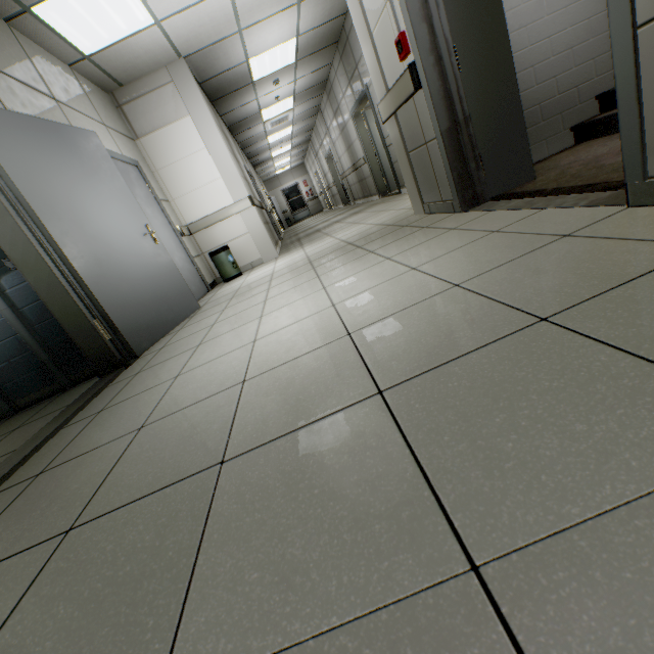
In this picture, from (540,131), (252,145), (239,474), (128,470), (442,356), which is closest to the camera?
(239,474)

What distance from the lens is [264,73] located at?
6727mm

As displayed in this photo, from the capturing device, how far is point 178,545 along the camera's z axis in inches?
28.9

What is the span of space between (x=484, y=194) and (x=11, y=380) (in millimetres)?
4367

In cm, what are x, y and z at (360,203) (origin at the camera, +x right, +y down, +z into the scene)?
(110, -410, 1088)

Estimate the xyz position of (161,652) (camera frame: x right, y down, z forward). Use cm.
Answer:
(-27, 54, 54)

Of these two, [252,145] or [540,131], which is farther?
[252,145]

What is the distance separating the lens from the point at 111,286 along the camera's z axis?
276cm

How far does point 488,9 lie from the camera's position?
2238mm

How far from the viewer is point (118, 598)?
26.5 inches

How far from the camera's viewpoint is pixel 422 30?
226cm

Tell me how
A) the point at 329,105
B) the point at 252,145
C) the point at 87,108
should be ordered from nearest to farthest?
the point at 87,108
the point at 329,105
the point at 252,145

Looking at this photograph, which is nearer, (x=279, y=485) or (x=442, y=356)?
(x=279, y=485)

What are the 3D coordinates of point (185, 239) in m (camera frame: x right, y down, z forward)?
(-2.41, -1.49, 5.57)

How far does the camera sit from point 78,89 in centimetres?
413

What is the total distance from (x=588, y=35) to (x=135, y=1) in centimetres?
474

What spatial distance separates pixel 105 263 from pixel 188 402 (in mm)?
2028

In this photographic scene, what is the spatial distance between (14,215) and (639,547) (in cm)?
335

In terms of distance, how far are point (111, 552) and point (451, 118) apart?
306 cm

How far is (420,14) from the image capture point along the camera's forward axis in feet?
7.32

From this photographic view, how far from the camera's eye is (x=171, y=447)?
1.16 metres

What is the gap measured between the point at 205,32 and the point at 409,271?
209 inches
